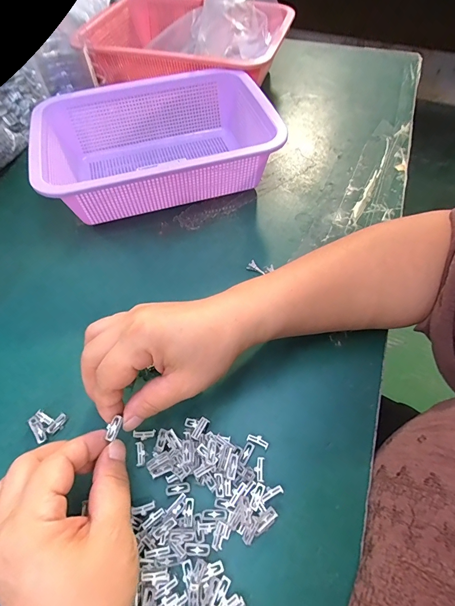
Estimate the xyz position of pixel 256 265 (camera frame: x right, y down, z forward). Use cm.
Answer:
(2.9, -3.8, 34.1)

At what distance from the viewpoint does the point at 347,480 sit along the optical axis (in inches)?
9.38

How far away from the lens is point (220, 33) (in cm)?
44.8

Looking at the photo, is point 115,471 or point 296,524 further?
point 296,524

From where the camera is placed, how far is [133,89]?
42.2cm

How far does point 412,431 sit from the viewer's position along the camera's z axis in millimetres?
233

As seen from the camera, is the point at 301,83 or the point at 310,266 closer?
the point at 310,266

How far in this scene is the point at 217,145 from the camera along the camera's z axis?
46.4 centimetres

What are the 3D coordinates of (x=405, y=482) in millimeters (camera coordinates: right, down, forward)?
(110, 110, 206)

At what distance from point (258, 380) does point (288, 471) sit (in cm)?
7.0

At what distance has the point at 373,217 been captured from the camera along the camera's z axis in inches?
15.04

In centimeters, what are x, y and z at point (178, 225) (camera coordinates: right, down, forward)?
(-5.6, -8.9, 38.4)

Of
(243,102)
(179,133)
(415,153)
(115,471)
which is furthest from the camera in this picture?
(415,153)

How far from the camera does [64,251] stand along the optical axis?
0.368 m

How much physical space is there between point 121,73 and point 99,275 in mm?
327

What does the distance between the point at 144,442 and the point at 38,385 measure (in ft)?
0.354

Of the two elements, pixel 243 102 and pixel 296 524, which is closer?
pixel 296 524

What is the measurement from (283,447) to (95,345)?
15.5cm

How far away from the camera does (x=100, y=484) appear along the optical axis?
7.51 inches

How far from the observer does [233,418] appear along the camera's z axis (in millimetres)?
263

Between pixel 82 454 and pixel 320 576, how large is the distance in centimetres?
16.7

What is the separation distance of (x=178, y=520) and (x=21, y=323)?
0.229 metres

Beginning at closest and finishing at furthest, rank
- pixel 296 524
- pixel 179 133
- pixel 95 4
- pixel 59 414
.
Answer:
pixel 296 524
pixel 59 414
pixel 179 133
pixel 95 4
